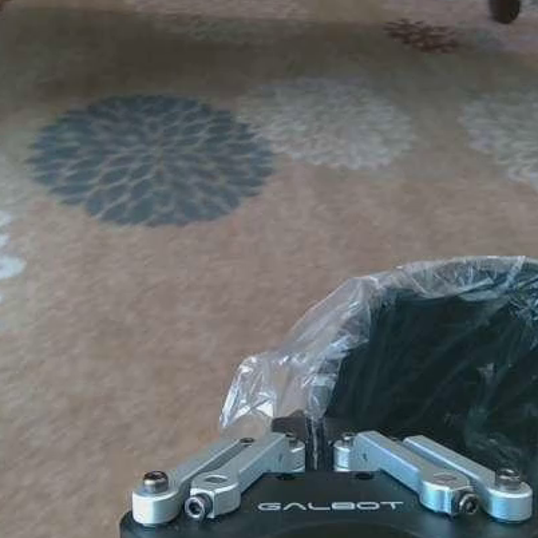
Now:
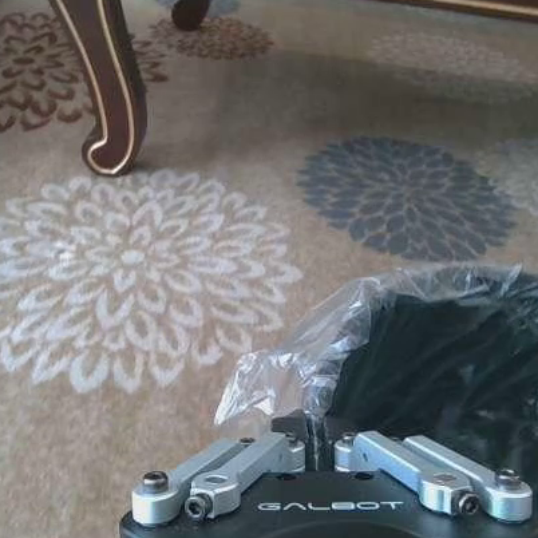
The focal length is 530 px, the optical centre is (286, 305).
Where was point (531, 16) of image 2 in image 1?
out of view
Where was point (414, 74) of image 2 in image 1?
[176, 20]
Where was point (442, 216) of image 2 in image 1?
[194, 173]
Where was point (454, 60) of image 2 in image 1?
[222, 2]
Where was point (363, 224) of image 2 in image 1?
[102, 196]
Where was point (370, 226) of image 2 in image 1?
[110, 197]
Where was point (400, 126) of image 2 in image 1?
[156, 80]
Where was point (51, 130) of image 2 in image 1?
out of view
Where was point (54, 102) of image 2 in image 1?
out of view
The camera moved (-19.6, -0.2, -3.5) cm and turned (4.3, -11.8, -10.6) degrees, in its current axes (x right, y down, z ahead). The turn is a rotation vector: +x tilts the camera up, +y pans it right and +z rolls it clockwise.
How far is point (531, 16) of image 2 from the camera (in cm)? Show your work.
In image 1: out of view, so can't triangulate
Depth by eye ≈ 67.0 cm
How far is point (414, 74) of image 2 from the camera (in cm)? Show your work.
In image 1: (176, 20)
Lens distortion: small
With the camera's turn undone = (176, 20) rotated by (-4.3, 11.8, 10.6) degrees = (336, 67)
Parallax in x = 336 - 414 = -78 px
Pixels from centre = 336 - 286 = 50 px
Depth = (focal length × move right - pixels from centre × move ahead) / parallax = (530 × (-19.6) - 50 × (-3.5)) / (-78) = (-10388 - (-175)) / (-78) = -10213 / (-78) = 130.9 cm
